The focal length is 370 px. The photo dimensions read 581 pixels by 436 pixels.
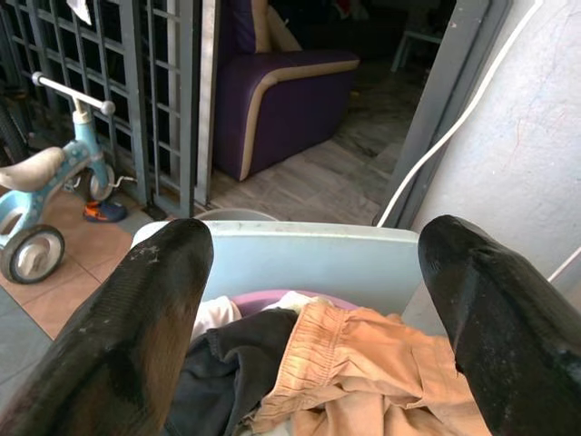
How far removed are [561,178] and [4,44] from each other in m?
1.85

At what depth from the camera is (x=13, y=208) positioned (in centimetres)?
103.8

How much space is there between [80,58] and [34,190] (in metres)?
0.48

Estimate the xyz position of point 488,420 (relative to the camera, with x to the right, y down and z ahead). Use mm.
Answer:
(38, 40, 72)

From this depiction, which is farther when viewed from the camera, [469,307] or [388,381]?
[388,381]

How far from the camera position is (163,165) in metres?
1.29

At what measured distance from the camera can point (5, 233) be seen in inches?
41.56

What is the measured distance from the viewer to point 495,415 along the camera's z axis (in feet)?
0.23

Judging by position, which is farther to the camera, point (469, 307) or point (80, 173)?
point (80, 173)

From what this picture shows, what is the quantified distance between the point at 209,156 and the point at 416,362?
114.5 centimetres

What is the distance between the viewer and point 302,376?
0.27 metres

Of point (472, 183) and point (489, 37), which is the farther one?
point (472, 183)

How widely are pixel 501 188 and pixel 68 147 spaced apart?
1187 mm

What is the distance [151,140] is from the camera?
4.000 ft

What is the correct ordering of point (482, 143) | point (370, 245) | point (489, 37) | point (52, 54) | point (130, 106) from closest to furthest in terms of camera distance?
1. point (370, 245)
2. point (489, 37)
3. point (482, 143)
4. point (130, 106)
5. point (52, 54)

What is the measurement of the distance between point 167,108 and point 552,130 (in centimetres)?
99.1

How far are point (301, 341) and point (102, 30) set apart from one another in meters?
1.21

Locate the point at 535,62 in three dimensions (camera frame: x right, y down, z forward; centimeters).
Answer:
(41.2, -26.3, 63.2)

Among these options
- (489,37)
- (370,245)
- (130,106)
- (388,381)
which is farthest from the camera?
(130,106)

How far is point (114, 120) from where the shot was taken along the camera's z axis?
1237mm

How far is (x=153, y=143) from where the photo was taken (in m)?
1.21

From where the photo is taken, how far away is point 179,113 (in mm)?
1114

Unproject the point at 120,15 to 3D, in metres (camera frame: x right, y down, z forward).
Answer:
(-0.491, -0.558, 1.025)
